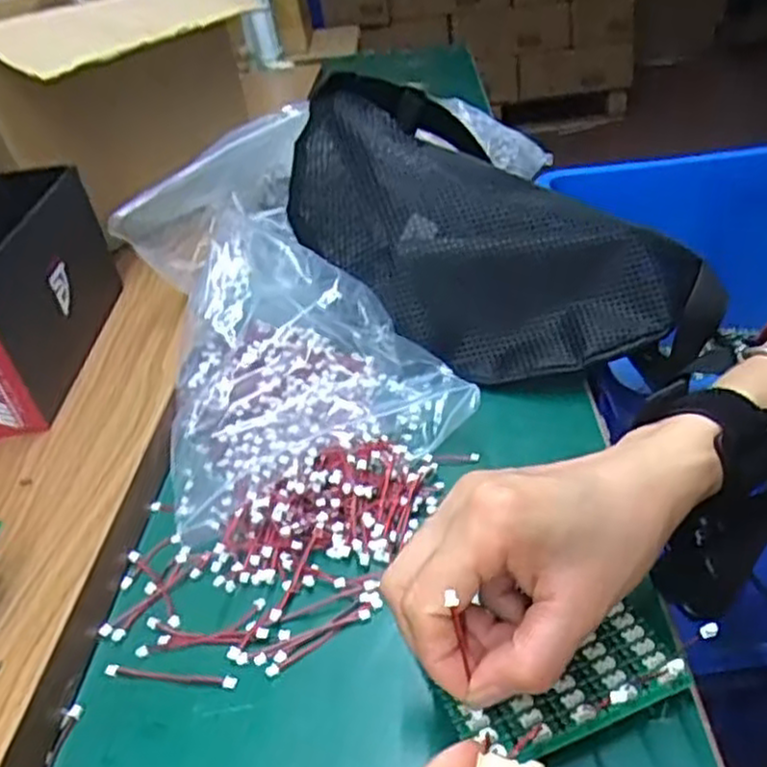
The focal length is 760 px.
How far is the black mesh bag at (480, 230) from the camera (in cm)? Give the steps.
Edges: (295, 142), (688, 374)
Physical size ≈ 29.3 cm
Size in the image = sqrt((688 - 295)^2 + (374 - 142)^2) = 456 px
Depth = focal length * physical size / size in the image = 760 * 29.3 / 456 = 48.8 cm
